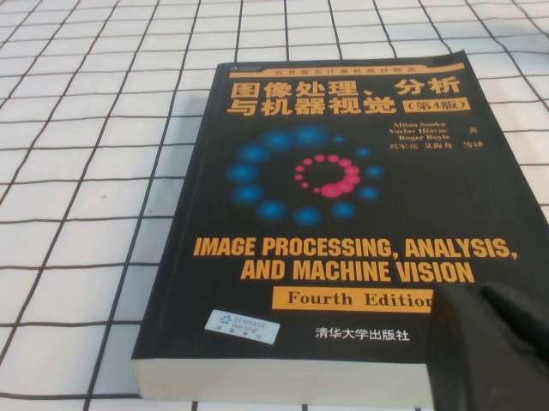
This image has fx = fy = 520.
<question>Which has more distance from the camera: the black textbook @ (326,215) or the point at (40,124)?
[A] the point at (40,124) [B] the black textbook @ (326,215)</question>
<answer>A</answer>
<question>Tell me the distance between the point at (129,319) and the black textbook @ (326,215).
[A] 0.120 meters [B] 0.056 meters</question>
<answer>A</answer>
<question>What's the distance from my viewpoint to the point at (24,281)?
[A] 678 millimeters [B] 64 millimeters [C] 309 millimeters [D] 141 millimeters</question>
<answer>C</answer>
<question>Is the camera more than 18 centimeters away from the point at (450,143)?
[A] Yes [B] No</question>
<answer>A</answer>
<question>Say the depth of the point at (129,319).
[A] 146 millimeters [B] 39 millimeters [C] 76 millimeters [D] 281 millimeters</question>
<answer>D</answer>
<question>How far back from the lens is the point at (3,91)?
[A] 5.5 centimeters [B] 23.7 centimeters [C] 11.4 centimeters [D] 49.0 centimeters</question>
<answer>D</answer>
